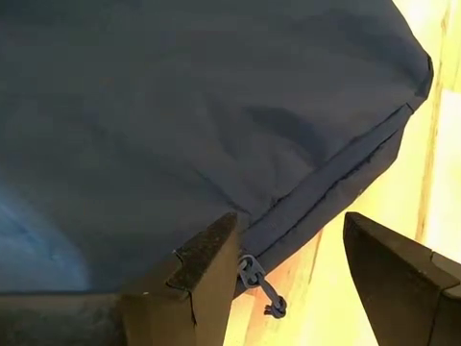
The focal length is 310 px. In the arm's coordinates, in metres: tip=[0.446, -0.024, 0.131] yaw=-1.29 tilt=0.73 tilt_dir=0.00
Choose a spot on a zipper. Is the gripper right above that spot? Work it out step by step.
Zipper: pixel (252, 273)
Spot straight below the gripper: (259, 246)
Gap right in the image ≈ -0.006 m
Gap up in the image ≈ -0.014 m
Image right, in the arm's axes = (cos(yaw), sin(yaw)) = (cos(-1.29), sin(-1.29)) = (0.277, -0.961)
Image up, in the arm's axes = (-sin(yaw), cos(yaw)) = (0.961, 0.277)
Move = gap right × image right + gap up × image up = -0.006 × (0.277, -0.961) + (-0.014) × (0.961, 0.277) = (-0.015, 0.002) m
Goal = tip + move = (0.446, -0.024) + (-0.015, 0.002) = (0.431, -0.022) m
Length of the move = √((-0.015)² + 0.002²) = 0.015 m
Lined up (within 0.02 m)? 0.015 < 0.02, so yes
